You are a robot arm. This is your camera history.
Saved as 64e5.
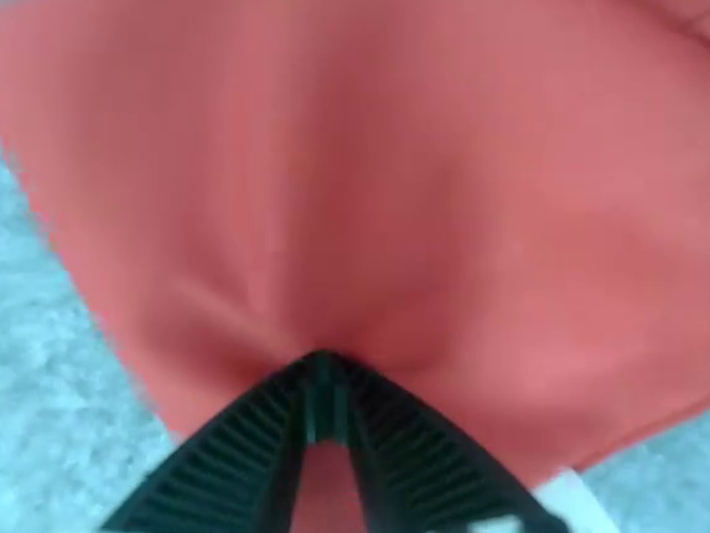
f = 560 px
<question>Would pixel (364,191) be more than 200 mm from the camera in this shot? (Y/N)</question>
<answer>N</answer>
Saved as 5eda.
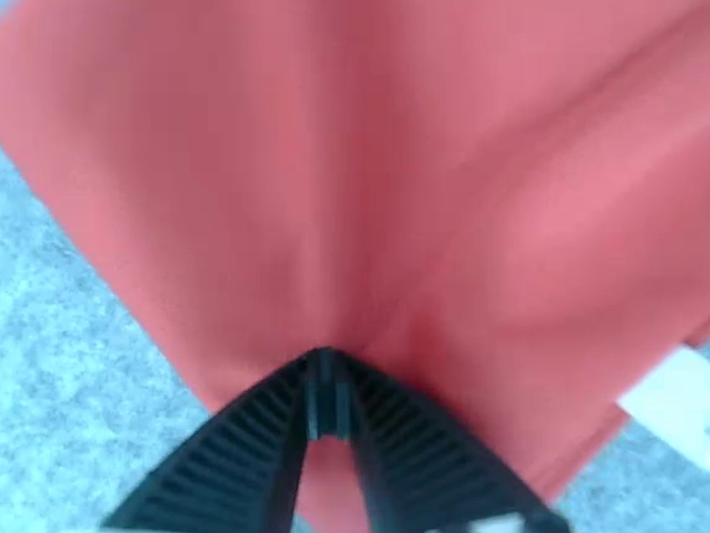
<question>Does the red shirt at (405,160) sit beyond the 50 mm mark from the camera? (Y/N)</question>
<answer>Y</answer>
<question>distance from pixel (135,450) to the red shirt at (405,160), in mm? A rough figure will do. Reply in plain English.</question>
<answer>That's roughly 100 mm.</answer>
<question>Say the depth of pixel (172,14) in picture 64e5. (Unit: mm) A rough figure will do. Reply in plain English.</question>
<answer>It's about 110 mm away.</answer>
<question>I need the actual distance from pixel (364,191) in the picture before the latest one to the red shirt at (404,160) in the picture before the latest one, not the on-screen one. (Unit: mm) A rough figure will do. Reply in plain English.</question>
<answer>Estimated: 10 mm.</answer>
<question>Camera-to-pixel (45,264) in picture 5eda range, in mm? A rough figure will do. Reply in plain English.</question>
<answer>136 mm from the camera.</answer>
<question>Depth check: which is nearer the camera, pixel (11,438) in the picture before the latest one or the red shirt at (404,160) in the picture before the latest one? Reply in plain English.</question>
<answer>The red shirt at (404,160) in the picture before the latest one is in front.</answer>
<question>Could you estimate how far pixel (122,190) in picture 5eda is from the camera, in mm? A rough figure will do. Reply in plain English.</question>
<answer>Roughly 122 mm from the viewpoint.</answer>
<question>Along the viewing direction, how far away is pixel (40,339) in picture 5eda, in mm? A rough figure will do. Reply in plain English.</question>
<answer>Approximately 140 mm.</answer>
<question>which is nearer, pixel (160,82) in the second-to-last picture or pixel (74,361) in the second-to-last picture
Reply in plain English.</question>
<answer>Going with pixel (160,82) in the second-to-last picture.</answer>
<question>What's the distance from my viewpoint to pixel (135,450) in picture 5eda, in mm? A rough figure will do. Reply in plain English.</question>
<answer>I'd estimate 144 mm.</answer>
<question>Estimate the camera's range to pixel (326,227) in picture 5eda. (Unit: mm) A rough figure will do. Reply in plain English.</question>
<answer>123 mm, roughly.</answer>
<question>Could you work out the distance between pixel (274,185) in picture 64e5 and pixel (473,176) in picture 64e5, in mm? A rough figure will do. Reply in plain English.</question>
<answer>Just about 41 mm.</answer>
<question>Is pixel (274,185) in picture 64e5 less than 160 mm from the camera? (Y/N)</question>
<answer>Y</answer>
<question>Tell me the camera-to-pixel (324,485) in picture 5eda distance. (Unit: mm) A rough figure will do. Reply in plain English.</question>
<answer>It's 126 mm away.</answer>
